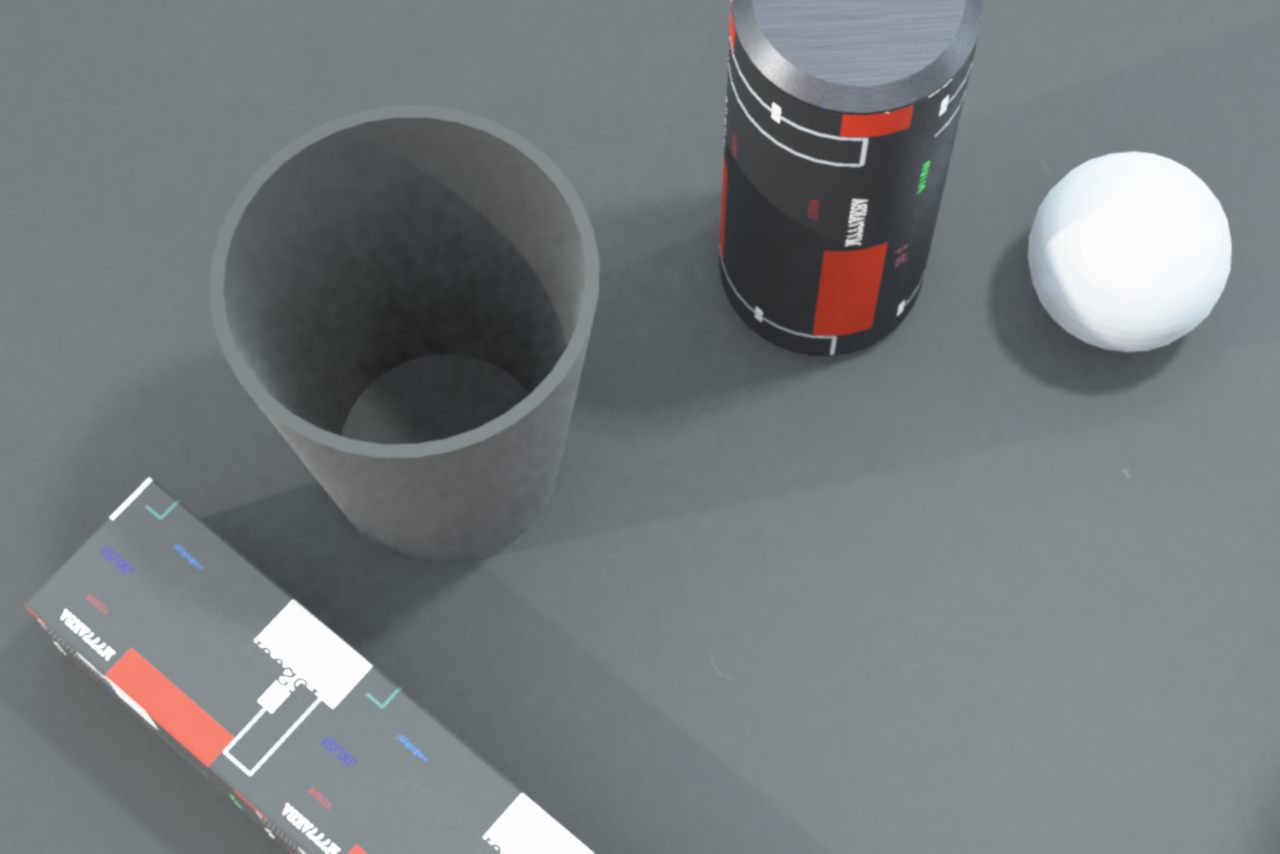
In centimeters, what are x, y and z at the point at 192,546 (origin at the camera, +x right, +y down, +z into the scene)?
(-10.5, 2.8, 58.0)

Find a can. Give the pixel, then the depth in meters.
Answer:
(837,161), 0.534 meters

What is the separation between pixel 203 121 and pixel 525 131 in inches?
3.40

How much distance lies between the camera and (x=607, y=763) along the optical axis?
1.954 ft

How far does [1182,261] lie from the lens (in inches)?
23.42

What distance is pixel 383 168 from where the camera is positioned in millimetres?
558

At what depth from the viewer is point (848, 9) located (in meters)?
0.518

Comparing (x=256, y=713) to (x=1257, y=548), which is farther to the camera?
(x=1257, y=548)

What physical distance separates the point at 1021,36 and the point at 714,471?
5.96 inches

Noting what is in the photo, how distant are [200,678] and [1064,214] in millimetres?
235

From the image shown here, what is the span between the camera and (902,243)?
581 mm

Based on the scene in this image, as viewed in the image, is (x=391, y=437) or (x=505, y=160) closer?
(x=505, y=160)

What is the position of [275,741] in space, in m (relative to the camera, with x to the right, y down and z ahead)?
(-0.083, 0.071, 0.562)

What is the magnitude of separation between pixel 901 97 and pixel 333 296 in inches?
5.99

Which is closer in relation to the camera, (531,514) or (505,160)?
(505,160)

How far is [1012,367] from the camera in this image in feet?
2.078

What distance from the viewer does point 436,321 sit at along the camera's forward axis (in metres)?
0.618

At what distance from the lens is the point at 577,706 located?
601 mm
